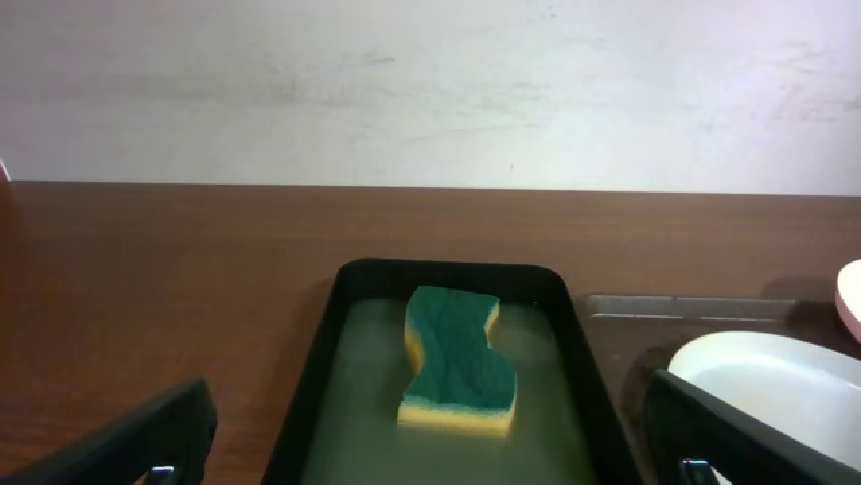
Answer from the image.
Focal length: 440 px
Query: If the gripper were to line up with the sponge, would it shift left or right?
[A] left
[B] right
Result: [B] right
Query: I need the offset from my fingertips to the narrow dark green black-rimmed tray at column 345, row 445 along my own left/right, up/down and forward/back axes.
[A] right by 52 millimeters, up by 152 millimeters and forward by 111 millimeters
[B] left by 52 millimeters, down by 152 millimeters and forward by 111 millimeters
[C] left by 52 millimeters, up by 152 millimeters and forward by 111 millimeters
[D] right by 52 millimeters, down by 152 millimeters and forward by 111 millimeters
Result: [B] left by 52 millimeters, down by 152 millimeters and forward by 111 millimeters
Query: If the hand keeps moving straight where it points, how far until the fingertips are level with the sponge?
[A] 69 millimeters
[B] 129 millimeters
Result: [B] 129 millimeters
